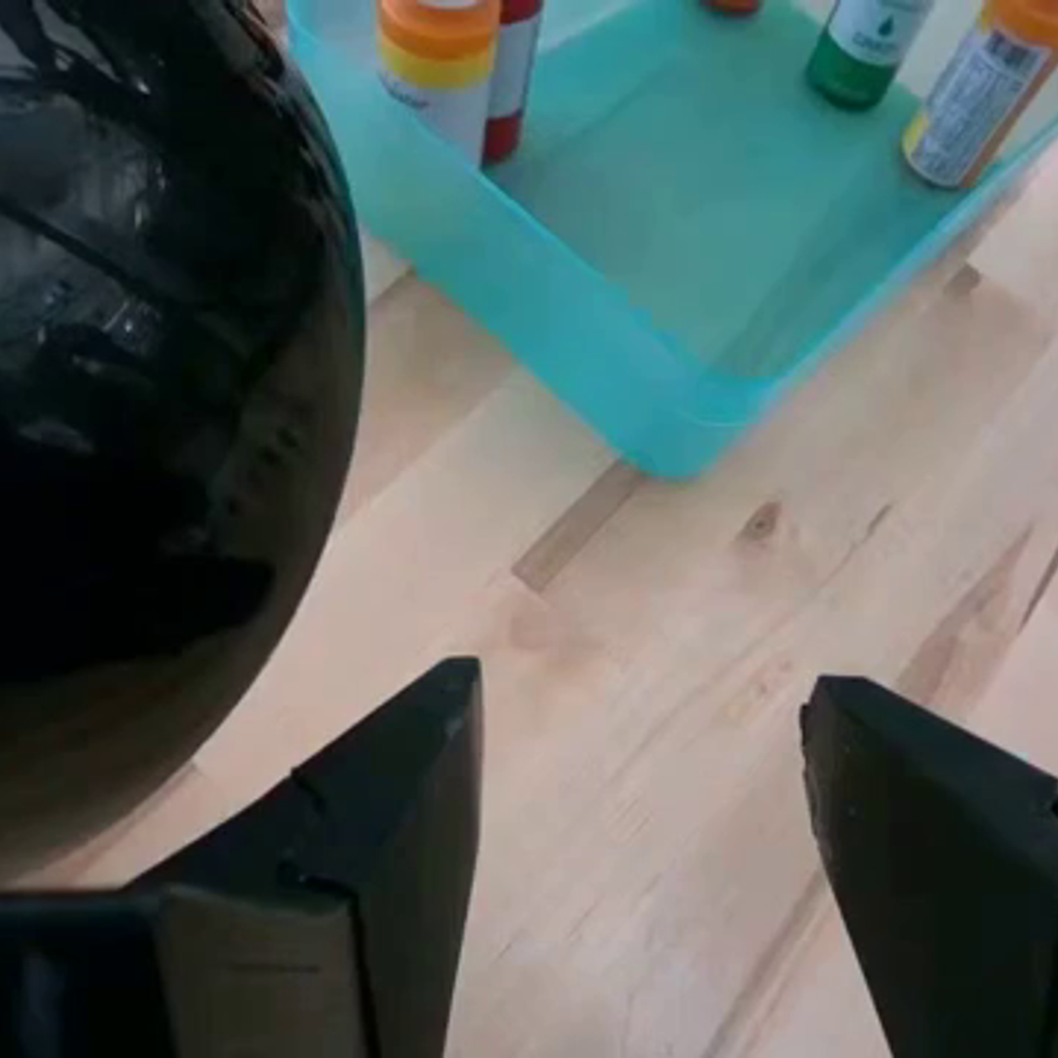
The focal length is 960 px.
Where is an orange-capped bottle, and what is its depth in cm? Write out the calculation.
Pixel: (1033, 48)
Edge pixels: (956, 52), (1028, 104)
Size in pixels = √((1028 - 956)² + (104 - 52)²) = 89 px
Actual size ≈ 3.2 cm
Distance from the camera = focal length · actual size / size in pixels = 960 · 3.2 / 89 = 34.5 cm
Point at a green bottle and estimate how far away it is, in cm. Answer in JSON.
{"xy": [841, 63], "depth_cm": 37.7}
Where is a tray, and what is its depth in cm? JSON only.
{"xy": [706, 221], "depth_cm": 35.1}
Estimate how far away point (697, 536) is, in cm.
29.2
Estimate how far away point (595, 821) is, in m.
0.25
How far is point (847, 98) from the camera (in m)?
0.39
